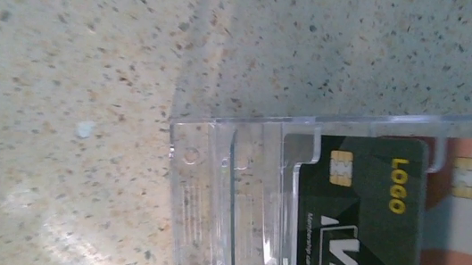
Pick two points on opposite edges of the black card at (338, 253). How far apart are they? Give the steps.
Physical size ≈ 4.2 cm
Edges: (295, 251), (418, 259)
Size in the image = √((418 - 295)² + (259 - 251)²) = 123 px
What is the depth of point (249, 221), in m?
0.183
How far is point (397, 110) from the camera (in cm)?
18.0
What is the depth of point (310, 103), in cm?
17.7
